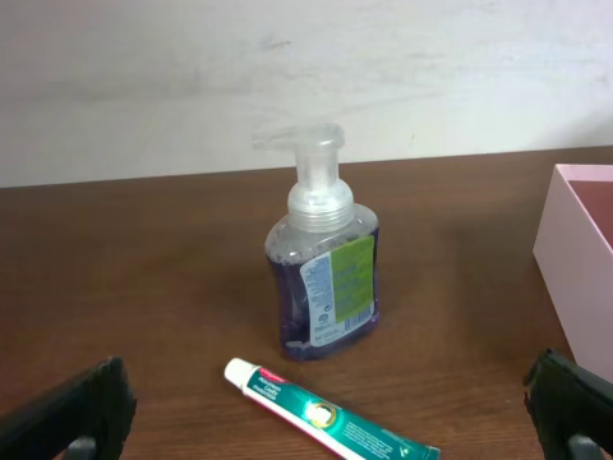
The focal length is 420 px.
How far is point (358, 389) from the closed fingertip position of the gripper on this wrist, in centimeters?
20.4

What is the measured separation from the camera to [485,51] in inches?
20.95

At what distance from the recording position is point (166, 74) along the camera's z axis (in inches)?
21.80

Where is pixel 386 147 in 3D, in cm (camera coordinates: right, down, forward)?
(11.8, -12.1, 60.5)

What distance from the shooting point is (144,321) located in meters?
0.362

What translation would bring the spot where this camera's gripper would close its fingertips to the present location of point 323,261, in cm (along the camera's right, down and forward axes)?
(0.5, -1.4, 16.3)

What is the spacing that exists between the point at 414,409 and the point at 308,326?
88 millimetres

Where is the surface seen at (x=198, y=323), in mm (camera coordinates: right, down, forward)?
(-90, 78, 353)

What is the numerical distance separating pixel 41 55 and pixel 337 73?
1.235 ft

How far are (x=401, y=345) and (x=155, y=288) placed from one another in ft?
0.771

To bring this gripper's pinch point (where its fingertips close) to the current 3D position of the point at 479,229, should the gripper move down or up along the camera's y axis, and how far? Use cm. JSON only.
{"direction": "up", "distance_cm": 3.5}

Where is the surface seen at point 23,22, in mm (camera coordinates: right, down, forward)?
(-343, -252, 524)

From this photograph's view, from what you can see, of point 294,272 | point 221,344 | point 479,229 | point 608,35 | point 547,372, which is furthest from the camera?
point 608,35

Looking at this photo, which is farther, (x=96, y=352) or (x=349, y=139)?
(x=349, y=139)

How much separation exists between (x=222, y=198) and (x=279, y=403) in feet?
1.100

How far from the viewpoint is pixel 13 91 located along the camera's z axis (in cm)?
56.6

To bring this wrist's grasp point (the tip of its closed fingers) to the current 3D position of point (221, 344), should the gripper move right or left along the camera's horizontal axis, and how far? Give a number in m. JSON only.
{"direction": "left", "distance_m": 0.072}

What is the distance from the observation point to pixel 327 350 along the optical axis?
0.304 meters

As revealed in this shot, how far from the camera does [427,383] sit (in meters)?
0.280

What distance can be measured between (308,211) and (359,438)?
0.445ft

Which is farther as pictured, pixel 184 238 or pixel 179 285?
pixel 184 238

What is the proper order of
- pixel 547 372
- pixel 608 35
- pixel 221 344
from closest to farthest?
1. pixel 547 372
2. pixel 221 344
3. pixel 608 35

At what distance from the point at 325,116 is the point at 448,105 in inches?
6.90

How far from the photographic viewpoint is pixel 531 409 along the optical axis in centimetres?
9.2

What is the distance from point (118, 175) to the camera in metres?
0.628

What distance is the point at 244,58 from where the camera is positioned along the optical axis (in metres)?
0.542
